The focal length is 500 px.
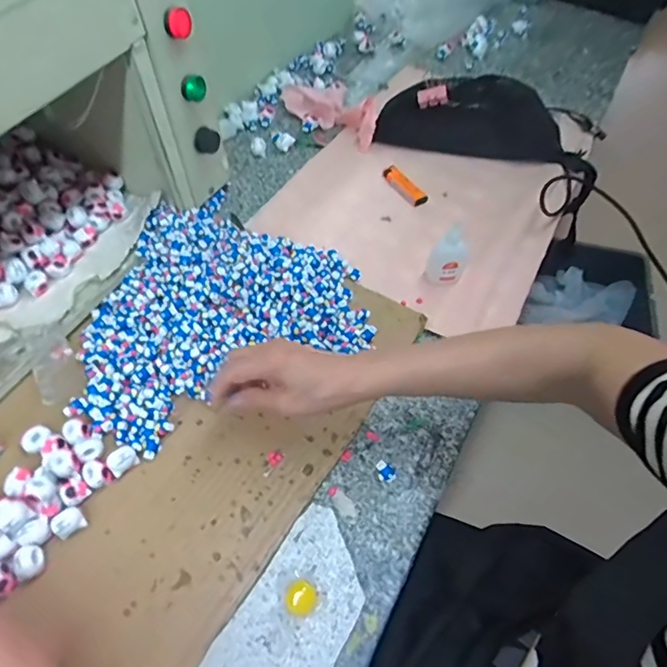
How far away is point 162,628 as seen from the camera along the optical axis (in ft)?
1.324

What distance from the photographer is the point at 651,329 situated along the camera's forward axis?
4.628 ft

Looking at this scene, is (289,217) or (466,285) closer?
(466,285)

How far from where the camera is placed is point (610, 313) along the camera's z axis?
4.570ft

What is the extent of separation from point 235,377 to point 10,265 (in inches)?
13.23

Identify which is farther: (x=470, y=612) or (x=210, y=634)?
(x=470, y=612)

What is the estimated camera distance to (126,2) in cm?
47.8

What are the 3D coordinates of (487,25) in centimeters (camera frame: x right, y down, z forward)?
(32.7, -65.2, 106.6)

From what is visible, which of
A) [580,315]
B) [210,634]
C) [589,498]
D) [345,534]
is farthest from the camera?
[580,315]

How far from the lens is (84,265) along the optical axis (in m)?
0.601

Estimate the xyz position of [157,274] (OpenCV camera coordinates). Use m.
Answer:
(-0.204, -0.068, 0.583)

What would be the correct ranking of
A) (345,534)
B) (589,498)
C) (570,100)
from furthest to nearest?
(570,100) > (589,498) > (345,534)

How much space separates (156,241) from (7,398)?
0.774 ft

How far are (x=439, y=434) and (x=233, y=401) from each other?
21.2 centimetres

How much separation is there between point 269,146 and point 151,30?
0.300 metres

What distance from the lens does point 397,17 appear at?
3.666 ft

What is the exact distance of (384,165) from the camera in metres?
0.751

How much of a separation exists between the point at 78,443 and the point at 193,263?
0.232 metres

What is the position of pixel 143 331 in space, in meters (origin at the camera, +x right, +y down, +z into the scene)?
(-0.211, -0.003, 0.558)

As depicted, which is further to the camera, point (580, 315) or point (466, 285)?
point (580, 315)

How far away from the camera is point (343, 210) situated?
0.740 meters

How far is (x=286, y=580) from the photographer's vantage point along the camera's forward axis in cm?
42.7

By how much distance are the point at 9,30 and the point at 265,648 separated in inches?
20.92
